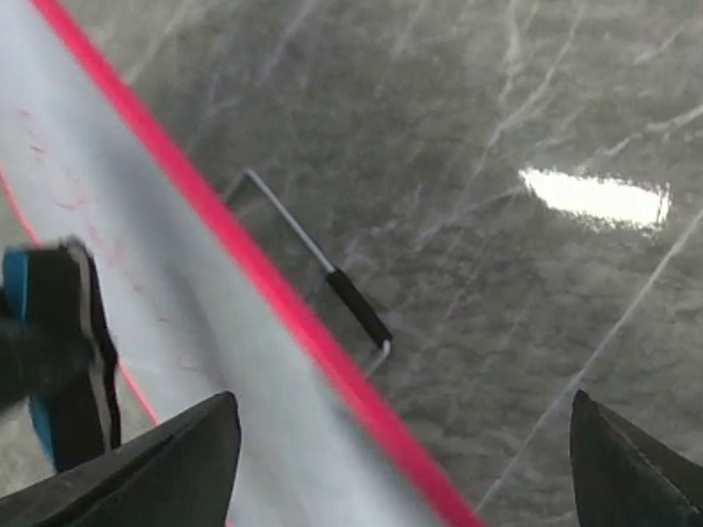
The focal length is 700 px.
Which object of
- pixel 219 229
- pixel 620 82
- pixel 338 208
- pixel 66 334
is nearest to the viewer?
pixel 219 229

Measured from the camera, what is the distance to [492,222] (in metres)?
0.354

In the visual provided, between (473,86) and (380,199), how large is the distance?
7.8cm

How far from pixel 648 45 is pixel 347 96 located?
165 millimetres

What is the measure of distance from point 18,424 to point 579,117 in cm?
48.9

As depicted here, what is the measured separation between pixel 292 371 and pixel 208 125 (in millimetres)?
319

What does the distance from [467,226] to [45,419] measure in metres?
0.224

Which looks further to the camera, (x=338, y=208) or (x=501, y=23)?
(x=338, y=208)

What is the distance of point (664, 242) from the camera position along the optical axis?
1.004 feet

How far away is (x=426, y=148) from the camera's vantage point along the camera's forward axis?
37.6 centimetres

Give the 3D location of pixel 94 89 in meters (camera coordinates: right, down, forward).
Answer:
(-0.071, -0.048, 0.206)

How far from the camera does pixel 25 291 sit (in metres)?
0.194

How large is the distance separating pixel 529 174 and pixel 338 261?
4.80 inches

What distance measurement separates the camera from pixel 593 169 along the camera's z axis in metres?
0.326

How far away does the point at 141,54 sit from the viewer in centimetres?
50.2

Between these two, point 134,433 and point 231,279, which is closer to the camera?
point 231,279

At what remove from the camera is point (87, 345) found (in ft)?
0.657

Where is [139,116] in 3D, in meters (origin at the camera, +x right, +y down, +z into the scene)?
(-0.055, -0.038, 0.193)

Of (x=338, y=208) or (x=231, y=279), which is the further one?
(x=338, y=208)

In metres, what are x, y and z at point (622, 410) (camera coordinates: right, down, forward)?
(0.127, 0.069, 0.312)

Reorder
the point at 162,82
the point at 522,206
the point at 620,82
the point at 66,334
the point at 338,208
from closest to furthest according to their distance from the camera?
the point at 66,334
the point at 620,82
the point at 522,206
the point at 338,208
the point at 162,82

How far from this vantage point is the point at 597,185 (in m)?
0.324

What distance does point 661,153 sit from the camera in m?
0.309
